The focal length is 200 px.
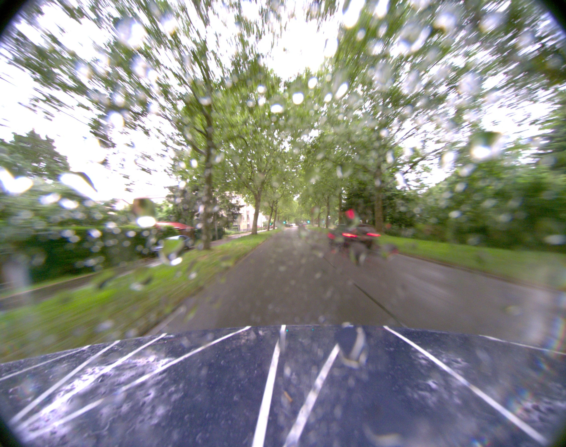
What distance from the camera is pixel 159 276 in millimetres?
6068

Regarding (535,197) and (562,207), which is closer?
(562,207)

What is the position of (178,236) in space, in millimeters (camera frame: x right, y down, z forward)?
(-10584, 1037, 19994)

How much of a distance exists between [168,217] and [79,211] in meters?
18.2

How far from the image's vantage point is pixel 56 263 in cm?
948

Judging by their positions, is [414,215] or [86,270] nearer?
[86,270]

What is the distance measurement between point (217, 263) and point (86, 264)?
27.5 ft

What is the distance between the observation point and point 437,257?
805 centimetres

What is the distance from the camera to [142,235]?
48.7 feet

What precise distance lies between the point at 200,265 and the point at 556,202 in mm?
17641

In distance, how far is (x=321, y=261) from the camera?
28.0ft

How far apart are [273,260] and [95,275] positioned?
943 cm

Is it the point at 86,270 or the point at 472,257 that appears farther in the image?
the point at 86,270

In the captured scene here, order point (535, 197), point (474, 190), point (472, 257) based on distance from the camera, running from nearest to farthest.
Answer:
point (472, 257) → point (535, 197) → point (474, 190)

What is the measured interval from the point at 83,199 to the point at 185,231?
400 inches

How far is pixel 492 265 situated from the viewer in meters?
6.31

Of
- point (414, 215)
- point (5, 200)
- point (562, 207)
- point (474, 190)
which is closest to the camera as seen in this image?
point (5, 200)

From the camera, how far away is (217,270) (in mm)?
6732

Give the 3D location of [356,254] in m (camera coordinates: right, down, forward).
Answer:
(3.10, 1.22, 8.46)

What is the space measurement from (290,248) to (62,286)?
11088 millimetres

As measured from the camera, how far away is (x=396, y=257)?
28.2 feet

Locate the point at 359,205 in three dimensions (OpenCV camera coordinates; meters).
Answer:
(13.18, -3.58, 34.90)

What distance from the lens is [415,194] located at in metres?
25.7
